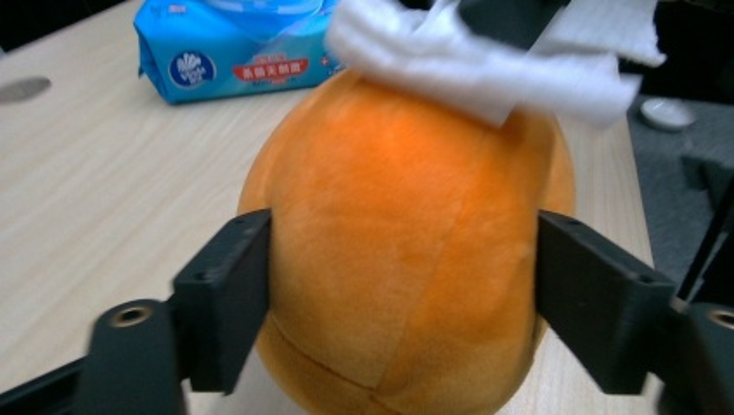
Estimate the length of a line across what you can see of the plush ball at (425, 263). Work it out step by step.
Actual size ≈ 5.9 cm
Edge pixels: (273, 228), (532, 288)
Size in the image = sqrt((532 - 273)^2 + (288 - 228)^2) = 266 px
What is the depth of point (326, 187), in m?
0.078
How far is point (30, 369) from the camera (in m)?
0.168
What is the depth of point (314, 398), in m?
0.082
